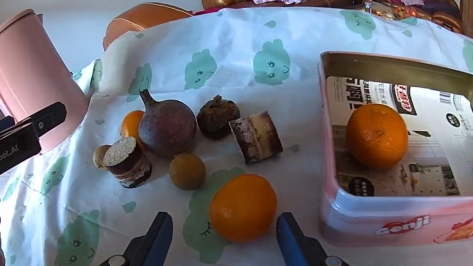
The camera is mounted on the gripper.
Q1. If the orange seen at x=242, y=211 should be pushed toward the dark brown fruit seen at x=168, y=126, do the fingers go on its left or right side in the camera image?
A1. Right

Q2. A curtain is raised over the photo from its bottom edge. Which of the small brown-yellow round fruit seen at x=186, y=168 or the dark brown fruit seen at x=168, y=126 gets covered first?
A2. The small brown-yellow round fruit

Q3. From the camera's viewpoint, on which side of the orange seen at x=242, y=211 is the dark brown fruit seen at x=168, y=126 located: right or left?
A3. Left

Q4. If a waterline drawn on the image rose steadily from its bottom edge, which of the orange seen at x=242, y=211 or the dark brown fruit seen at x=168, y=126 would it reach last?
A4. The dark brown fruit

